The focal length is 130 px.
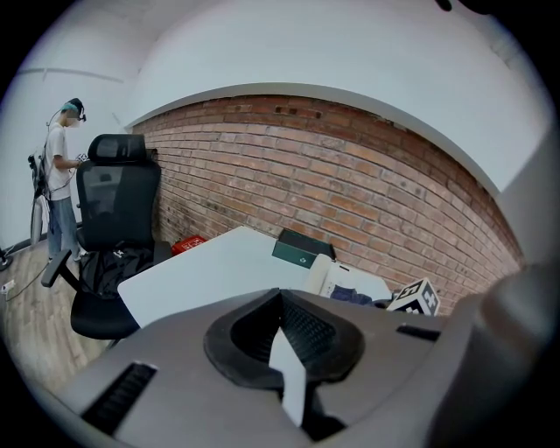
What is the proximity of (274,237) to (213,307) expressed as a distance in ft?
2.020

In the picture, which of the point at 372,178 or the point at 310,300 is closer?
the point at 310,300

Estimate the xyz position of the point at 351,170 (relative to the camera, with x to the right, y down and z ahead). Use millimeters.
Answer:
(306, -231, 505)

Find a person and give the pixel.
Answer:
[62, 174]

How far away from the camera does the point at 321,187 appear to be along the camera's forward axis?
0.562 meters

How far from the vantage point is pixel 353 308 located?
7.2 centimetres

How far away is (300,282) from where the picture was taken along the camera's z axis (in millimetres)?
428

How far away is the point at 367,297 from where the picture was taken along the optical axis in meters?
0.256

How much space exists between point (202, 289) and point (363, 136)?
2.607 feet

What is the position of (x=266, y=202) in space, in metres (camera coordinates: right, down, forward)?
(-0.068, -0.108, 0.660)

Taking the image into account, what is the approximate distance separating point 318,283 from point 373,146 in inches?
23.11

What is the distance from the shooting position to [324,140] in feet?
1.670

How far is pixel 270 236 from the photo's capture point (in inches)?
27.20

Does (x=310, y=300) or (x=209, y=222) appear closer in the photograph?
(x=310, y=300)

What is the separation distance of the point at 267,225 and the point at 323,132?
20.47 inches

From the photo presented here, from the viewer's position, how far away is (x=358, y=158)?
0.483m

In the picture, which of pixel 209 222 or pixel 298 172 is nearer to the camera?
pixel 298 172

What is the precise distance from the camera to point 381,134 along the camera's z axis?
0.420 m
